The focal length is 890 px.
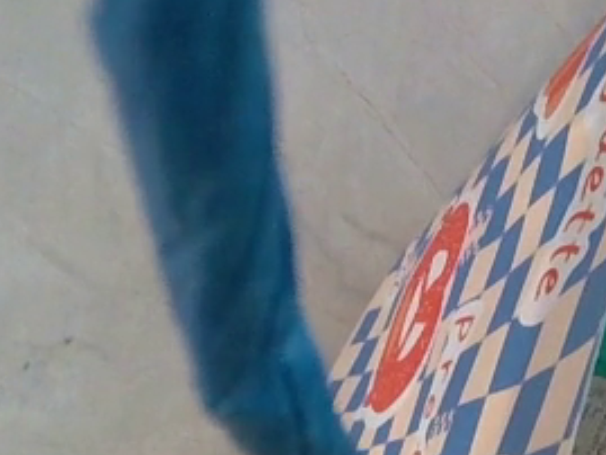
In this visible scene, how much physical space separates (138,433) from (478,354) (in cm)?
21.0

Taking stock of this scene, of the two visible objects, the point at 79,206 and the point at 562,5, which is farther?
the point at 562,5

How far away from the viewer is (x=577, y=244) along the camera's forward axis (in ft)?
0.392

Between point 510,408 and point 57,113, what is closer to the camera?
point 510,408

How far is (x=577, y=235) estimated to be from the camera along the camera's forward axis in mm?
121

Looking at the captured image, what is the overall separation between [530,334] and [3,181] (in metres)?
0.263

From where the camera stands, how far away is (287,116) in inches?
14.95

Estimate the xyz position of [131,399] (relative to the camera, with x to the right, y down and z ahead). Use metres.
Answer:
(-0.061, 0.062, 0.325)

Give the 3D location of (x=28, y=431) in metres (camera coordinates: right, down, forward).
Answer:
(-0.094, 0.071, 0.313)

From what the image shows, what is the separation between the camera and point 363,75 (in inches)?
15.58

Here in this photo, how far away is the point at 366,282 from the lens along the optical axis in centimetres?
36.2

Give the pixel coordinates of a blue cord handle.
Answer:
(208,210)

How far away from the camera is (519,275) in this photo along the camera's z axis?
138 millimetres

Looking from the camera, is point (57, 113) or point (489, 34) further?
point (489, 34)

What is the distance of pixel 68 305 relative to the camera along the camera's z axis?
1.087ft

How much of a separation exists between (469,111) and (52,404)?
0.711ft

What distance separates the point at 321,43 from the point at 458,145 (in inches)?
2.91

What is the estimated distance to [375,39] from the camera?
403 millimetres
